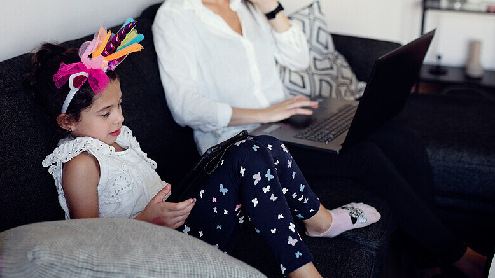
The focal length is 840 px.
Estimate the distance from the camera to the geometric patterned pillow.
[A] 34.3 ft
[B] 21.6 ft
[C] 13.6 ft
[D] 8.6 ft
D

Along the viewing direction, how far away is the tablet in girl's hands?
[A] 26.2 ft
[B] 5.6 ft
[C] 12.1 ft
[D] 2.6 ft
B

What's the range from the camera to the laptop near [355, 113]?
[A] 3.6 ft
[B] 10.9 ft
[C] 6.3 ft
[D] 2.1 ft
C

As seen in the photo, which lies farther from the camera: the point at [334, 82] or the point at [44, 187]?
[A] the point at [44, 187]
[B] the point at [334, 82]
B

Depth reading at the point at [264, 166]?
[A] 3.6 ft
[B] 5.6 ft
B

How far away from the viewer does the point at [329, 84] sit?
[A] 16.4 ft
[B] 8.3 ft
B

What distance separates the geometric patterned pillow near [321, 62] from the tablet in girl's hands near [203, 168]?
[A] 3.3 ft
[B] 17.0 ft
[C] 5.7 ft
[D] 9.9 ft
A

